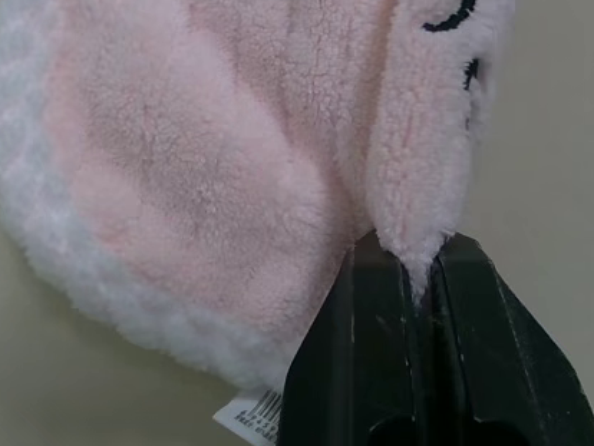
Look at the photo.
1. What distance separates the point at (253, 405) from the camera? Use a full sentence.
The depth at the point at (253, 405) is 92mm.
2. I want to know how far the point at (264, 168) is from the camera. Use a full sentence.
The distance between the lens and the point at (264, 168) is 93mm.
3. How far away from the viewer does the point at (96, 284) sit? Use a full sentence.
From the viewpoint of this photo, the point at (96, 284) is 95mm away.
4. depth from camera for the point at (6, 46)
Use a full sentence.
The estimated depth of the point at (6, 46) from the camera is 105mm.
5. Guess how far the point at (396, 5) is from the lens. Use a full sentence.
From the viewpoint of this photo, the point at (396, 5) is 83mm away.
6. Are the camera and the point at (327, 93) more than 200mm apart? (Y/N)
N
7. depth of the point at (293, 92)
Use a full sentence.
The camera is separated from the point at (293, 92) by 94mm.
